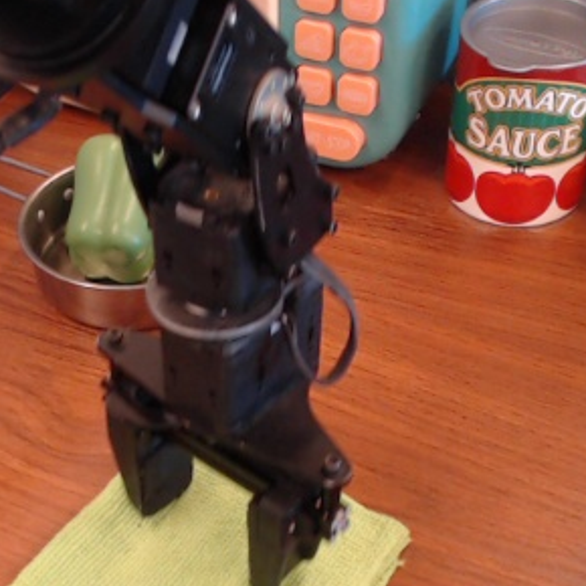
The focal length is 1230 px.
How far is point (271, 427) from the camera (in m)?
0.38
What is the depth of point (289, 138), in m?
0.32
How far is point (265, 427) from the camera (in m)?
0.38
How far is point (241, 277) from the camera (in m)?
0.34
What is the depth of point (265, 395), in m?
0.38
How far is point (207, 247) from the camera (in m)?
0.33
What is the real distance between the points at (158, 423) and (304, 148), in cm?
12.2
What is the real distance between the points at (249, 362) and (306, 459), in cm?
3.4
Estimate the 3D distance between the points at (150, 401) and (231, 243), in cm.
9.9
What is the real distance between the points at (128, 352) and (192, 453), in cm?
4.0
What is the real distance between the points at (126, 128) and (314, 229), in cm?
6.2
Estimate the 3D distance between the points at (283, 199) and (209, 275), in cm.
3.1
